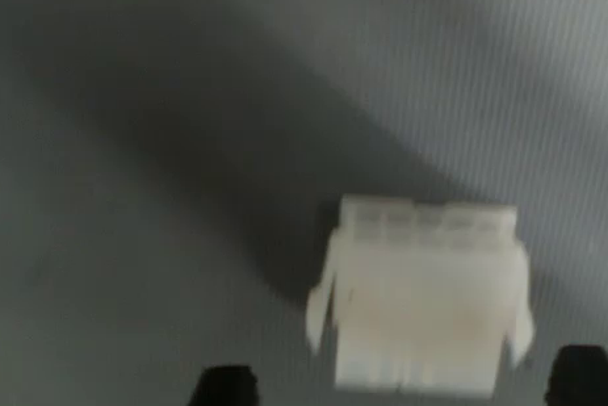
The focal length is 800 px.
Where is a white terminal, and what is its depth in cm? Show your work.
Position in the image: (420, 301)
Opposite edges: (416, 392), (428, 205)
Apparent span = √((428 − 416)² + (392 − 205)²) = 187 px
Actual span ≈ 2.7 cm
Distance = focal length × actual span / apparent span = 800 × 2.7 / 187 = 11.6 cm
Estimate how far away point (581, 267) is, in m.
0.117
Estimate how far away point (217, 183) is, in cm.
11.1
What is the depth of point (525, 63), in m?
0.102
